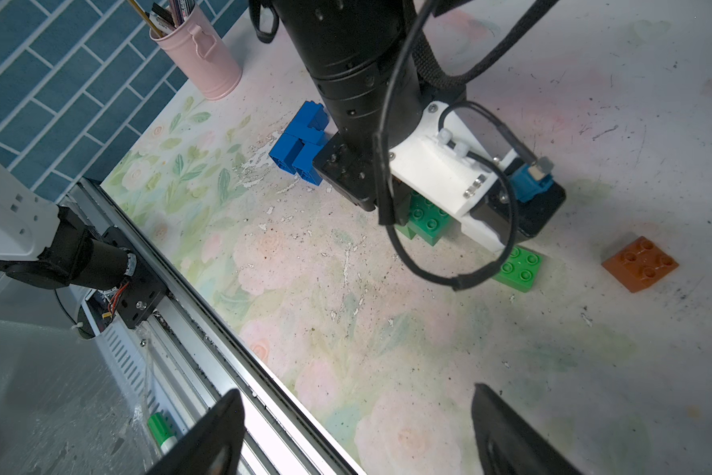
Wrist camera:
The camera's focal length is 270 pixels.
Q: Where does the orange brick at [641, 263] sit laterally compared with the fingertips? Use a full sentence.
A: The left-right offset of the orange brick at [641, 263] with respect to the end effector is 23.9 cm right.
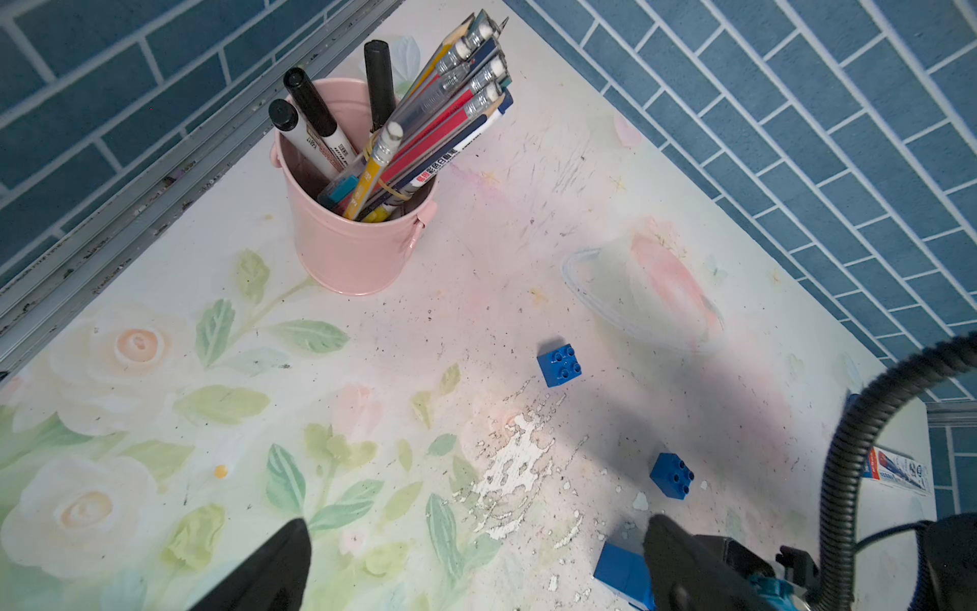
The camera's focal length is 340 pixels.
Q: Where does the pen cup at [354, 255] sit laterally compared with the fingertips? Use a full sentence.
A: The left-right offset of the pen cup at [354, 255] with respect to the end effector is 8.4 cm left.
